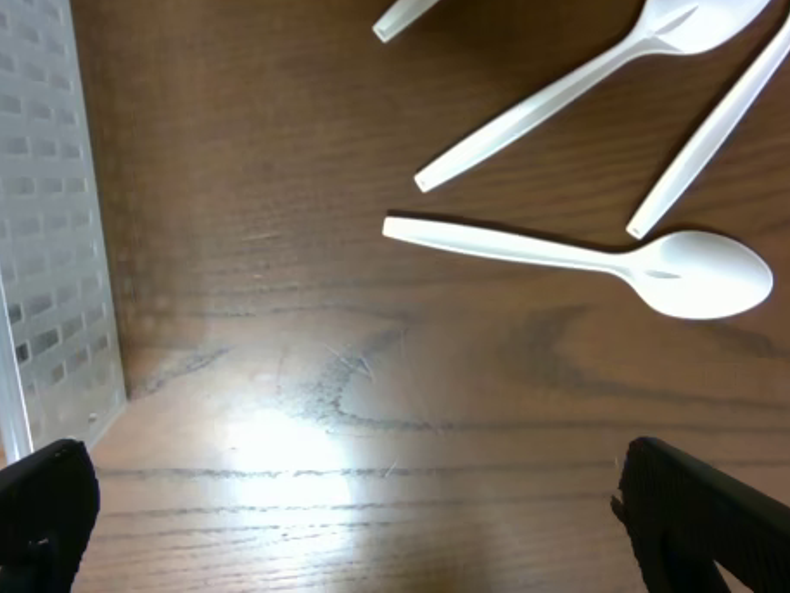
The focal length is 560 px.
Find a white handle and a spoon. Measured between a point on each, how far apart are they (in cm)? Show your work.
White handle: pixel (453, 237), depth ≈ 24.0 cm
Spoon: pixel (700, 279), depth ≈ 23.6 cm
Offset across the image ≈ 10.6 cm
Depth offset = 24.0 - 23.6 = 0.4 cm
Distance = sqrt(offset across the image^2 + depth offset^2) = sqrt(10.6^2 + 0.4^2) = 10.6 cm
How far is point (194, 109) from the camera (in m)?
0.24
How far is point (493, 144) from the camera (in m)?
0.23
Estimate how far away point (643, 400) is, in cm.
25.1
